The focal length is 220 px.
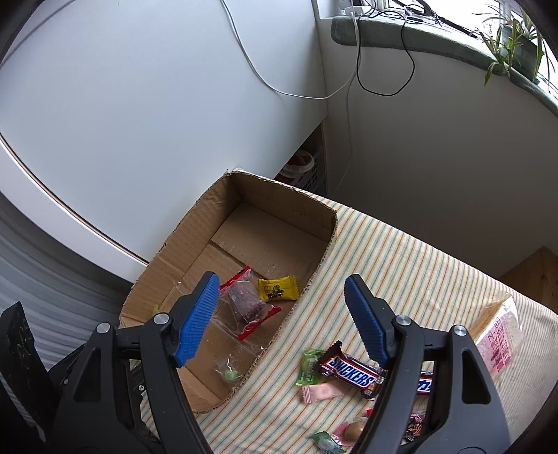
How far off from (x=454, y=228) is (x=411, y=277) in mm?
598

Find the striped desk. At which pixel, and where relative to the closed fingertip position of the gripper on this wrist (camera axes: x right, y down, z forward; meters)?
(401, 258), offset (0.146, 0.009, 0.100)

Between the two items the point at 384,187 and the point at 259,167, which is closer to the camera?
the point at 259,167

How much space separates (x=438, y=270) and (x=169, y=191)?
0.384 metres

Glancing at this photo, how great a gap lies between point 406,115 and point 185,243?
1.851 ft

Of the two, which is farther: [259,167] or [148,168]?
[259,167]

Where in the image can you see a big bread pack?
(495, 335)

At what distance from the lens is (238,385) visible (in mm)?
145

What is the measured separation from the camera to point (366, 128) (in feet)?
1.792

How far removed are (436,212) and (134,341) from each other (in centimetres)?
80.4

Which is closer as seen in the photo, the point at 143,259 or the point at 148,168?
the point at 148,168

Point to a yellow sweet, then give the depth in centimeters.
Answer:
[278,288], 23.1 centimeters

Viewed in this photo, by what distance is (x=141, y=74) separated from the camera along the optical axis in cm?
17.1

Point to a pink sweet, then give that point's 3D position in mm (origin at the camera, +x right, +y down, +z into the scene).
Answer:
[321, 391], at (42, 176, 168)

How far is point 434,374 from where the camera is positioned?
0.052 m

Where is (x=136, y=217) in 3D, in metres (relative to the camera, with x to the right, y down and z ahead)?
(-0.202, -0.005, 0.254)

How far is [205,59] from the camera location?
231 mm

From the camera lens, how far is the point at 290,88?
41.4 centimetres

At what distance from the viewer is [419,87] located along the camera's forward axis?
35.0 centimetres

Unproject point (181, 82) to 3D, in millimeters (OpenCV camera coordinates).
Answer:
(-132, -186, 223)

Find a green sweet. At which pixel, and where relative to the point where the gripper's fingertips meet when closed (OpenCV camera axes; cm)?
[309,363], offset (2.9, 11.3, 6.0)

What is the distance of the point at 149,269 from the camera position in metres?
0.228
